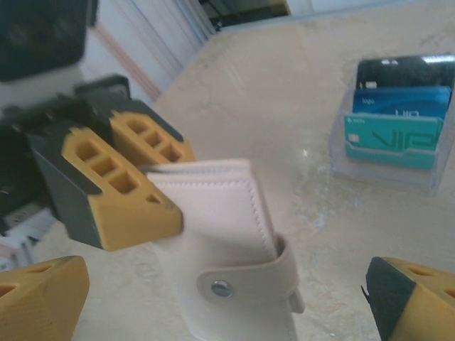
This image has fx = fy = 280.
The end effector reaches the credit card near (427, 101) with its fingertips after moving 0.193 m right, 0.010 m up and 0.204 m forward.
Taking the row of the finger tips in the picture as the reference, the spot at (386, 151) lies above it.
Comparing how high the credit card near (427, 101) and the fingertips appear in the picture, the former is higher.
